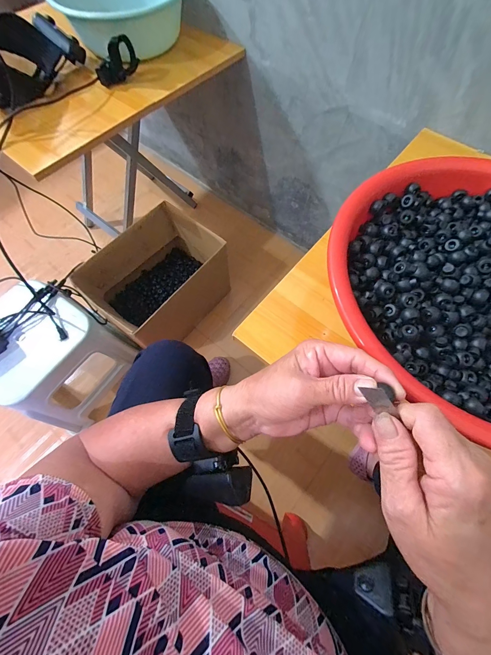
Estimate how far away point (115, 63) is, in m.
0.589
